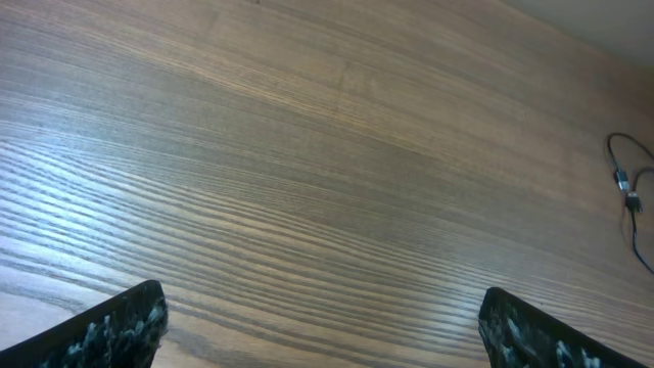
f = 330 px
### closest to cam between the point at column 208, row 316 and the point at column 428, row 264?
point at column 208, row 316

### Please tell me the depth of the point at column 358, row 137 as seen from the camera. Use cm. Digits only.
39.1

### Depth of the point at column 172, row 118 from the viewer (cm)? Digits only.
32.6

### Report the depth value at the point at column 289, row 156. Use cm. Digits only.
35.2

